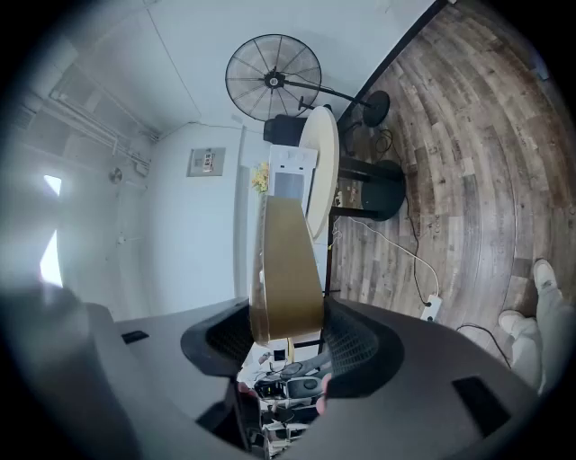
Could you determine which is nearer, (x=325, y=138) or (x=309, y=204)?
(x=325, y=138)

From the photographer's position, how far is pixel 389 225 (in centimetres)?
102.3

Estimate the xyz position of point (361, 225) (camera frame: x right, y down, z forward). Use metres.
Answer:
(0.799, -0.055, 1.415)

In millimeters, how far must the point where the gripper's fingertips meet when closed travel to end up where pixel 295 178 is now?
746

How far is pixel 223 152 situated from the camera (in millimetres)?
1684

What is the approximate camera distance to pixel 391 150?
92.8 cm

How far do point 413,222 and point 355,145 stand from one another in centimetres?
118.2

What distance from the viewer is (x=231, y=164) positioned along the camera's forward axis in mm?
1700

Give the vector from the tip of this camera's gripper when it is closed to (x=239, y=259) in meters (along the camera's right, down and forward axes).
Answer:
(-0.708, 0.353, 1.744)

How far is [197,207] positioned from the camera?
163.6 centimetres

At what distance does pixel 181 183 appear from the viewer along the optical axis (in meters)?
1.586

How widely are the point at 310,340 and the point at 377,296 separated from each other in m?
1.366

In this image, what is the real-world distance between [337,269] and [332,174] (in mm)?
1713

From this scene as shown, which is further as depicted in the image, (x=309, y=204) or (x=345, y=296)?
(x=345, y=296)

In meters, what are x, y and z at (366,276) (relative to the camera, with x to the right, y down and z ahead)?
(0.806, 0.478, 1.276)

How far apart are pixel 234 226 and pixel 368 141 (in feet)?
6.349

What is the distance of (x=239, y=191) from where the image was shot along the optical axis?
1.849 metres

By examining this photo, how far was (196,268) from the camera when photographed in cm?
163.4

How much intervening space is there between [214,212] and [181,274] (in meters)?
1.033

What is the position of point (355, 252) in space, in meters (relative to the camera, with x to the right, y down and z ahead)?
(0.774, 0.263, 1.511)

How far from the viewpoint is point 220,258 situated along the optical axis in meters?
1.694

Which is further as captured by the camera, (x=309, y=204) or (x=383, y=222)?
(x=383, y=222)

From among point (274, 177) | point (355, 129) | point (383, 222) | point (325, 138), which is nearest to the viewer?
point (325, 138)

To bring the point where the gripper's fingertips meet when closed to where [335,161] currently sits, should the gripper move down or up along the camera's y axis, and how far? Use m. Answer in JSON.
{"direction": "up", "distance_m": 0.340}

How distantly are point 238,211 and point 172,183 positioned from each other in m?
1.105

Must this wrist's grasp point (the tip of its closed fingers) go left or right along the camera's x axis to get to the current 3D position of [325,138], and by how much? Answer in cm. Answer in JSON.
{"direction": "right", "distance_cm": 17.9}

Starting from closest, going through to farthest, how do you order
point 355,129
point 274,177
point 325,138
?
1. point 325,138
2. point 274,177
3. point 355,129
